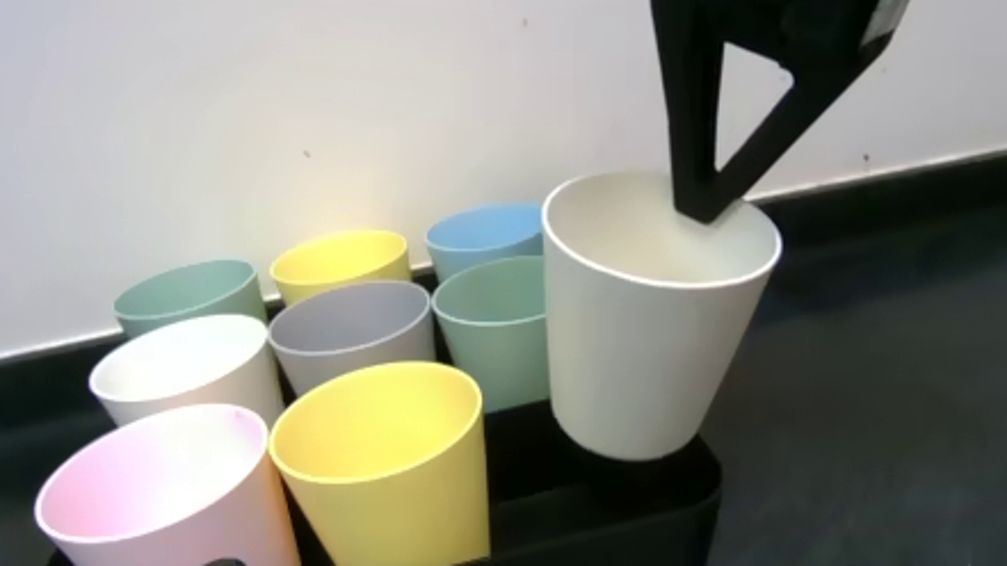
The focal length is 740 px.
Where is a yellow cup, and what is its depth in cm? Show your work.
Pixel: (318, 261)
Endpoints: (273, 278), (407, 249)
Apparent span = √((407 − 273)² + (278 − 249)²) = 137 px
Actual span ≈ 7.7 cm
Depth = focal length × actual span ÷ apparent span = 740 × 7.7 ÷ 137 = 41.6 cm
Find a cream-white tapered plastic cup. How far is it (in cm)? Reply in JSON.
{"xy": [617, 311], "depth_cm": 22.0}
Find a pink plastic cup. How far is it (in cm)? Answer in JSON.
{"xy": [181, 455], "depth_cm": 28.3}
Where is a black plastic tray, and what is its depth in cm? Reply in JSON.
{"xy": [622, 546], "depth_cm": 27.4}
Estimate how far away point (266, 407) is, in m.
0.338
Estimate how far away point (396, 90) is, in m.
0.427
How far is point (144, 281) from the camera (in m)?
0.417
